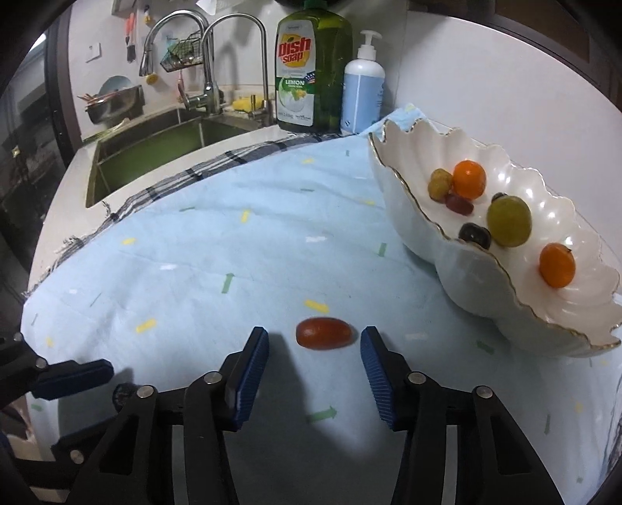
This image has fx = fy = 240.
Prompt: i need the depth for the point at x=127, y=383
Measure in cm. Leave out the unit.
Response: 9.6

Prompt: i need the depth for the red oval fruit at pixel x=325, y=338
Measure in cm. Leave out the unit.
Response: 12.0

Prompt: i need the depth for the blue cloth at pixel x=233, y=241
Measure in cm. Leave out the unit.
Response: 17.2

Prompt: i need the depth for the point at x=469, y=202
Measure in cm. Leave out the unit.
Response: 19.8

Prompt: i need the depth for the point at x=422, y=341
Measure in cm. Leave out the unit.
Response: 12.6

